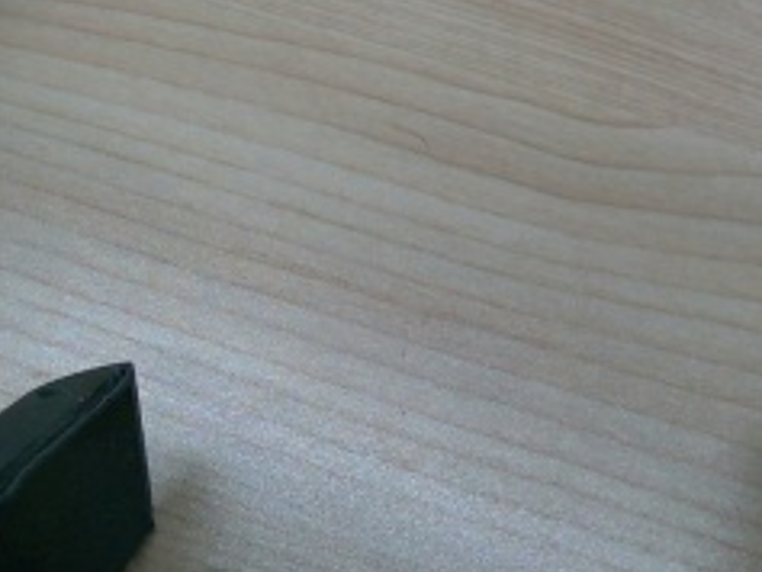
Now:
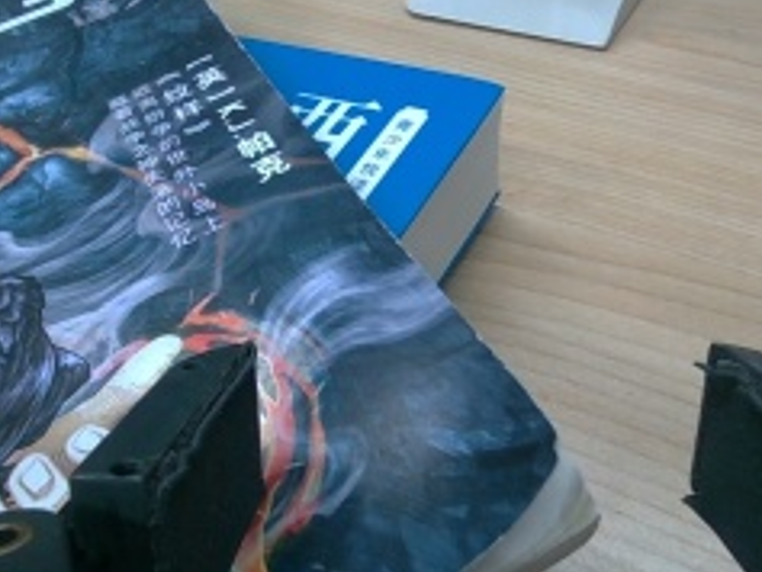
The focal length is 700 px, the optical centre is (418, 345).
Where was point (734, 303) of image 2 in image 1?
[207, 41]
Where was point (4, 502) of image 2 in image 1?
out of view
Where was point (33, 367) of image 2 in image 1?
out of view
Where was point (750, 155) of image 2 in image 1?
out of view
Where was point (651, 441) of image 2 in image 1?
[55, 202]
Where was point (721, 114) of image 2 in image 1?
out of view
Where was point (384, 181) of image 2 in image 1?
out of view
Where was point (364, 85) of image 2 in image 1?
out of view
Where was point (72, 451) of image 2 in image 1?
out of view
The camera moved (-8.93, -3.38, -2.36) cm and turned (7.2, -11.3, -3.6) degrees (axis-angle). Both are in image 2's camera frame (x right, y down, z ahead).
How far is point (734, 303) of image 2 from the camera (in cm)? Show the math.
In image 1: (207, 41)
Lens distortion: small
Without the rotation = (207, 41) rotated by (-7.2, 11.3, 3.6) degrees = (372, 142)
Parallax in x = 372 - 734 = -362 px
Pixels from centre = 372 - 418 = -46 px
Depth = (focal length * move right - pixels from centre * move ahead) / parallax = (700 * (-8.93) - (-46) * (-2.36)) / (-362) = (-6251 - 108.56) / (-362) = -6359.56 / (-362) = 17.6 cm
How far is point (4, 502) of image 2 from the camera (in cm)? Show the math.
In image 1: out of view, so can't triangulate
Depth by eye ~ 9.8 cm
